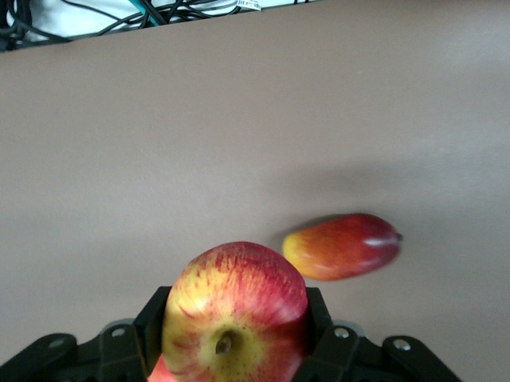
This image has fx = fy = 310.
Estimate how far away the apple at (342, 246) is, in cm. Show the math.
Physical size ≈ 6.1 cm
Endpoints: (334, 218), (352, 276)
Size in pixels = √((352 - 334)² + (276 - 218)²) = 61 px
Depth = focal length · physical size / size in pixels = 310 · 6.1 / 61 = 31.0 cm
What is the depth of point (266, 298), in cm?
12.9
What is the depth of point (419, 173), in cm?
35.3
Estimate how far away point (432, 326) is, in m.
0.355
